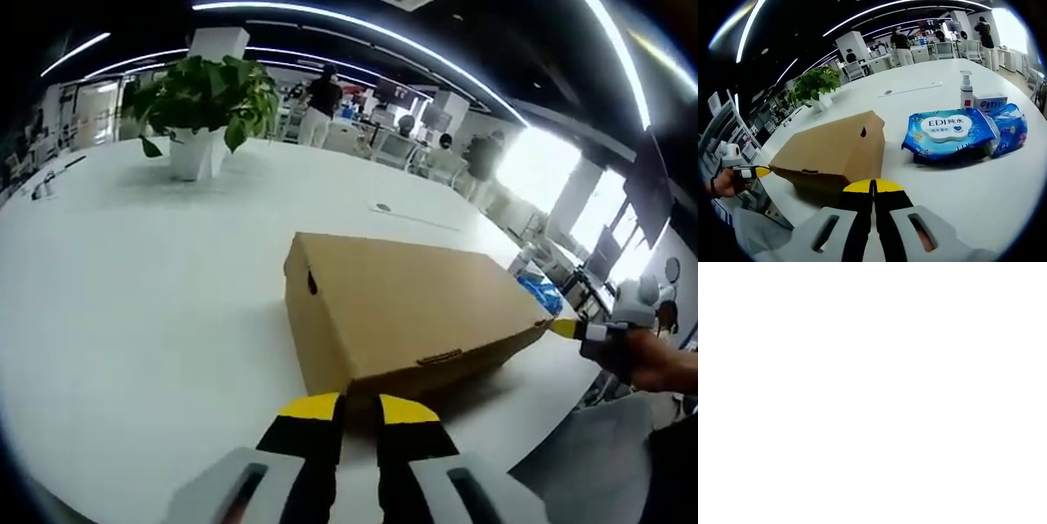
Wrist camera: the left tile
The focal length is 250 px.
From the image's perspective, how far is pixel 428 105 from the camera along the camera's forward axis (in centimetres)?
290.2

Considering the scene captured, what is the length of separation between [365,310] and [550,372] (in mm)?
421

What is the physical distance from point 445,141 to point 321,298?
3.44 m

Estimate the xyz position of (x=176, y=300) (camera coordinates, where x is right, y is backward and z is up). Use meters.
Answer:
(-0.194, -0.225, -0.038)

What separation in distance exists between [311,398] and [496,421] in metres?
0.26

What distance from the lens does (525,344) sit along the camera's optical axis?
220mm

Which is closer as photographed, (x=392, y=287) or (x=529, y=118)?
(x=392, y=287)

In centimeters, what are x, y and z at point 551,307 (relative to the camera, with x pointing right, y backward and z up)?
(47.6, -42.9, -9.9)

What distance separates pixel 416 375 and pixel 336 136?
3.06 m

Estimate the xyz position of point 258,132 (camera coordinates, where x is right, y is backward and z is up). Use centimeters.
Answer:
(-22.4, -52.2, 32.2)

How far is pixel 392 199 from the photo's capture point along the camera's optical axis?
0.71m

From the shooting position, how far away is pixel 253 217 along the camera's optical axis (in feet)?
1.32

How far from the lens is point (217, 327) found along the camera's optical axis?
221 millimetres

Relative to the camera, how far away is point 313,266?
17.4 cm

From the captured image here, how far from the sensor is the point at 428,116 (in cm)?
299.2

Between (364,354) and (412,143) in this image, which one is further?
(412,143)

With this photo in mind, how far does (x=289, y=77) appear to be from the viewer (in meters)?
4.54

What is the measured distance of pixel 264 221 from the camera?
0.41m

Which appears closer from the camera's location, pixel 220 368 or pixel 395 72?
pixel 220 368

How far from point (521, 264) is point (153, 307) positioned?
66.5 cm

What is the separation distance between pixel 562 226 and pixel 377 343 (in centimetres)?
481.2

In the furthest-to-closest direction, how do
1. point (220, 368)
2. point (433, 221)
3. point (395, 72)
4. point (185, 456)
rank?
point (395, 72) → point (433, 221) → point (220, 368) → point (185, 456)

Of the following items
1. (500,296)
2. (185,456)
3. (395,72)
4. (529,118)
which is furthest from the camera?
(395,72)
